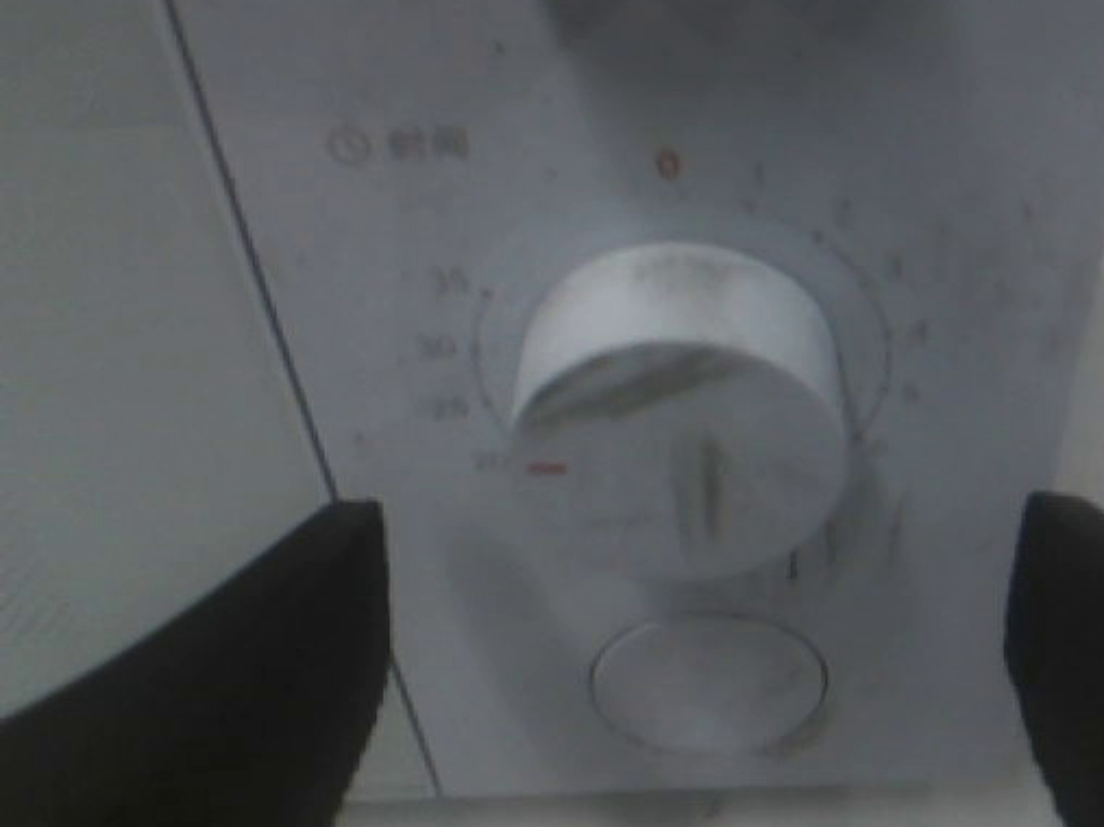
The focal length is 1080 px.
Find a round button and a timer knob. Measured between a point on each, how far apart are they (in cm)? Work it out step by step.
Round button: pixel (710, 682), depth ≈ 16.4 cm
Timer knob: pixel (673, 412), depth ≈ 11.1 cm
Difference in the image plane ≈ 4.7 cm
Depth difference = 16.4 - 11.1 = 5.3 cm
Total distance = √(difference in the image plane² + depth difference²) = √(4.7² + 5.3²) = 7.1 cm
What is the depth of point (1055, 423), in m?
0.135
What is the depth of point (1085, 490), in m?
0.259
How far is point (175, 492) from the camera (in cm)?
14.2
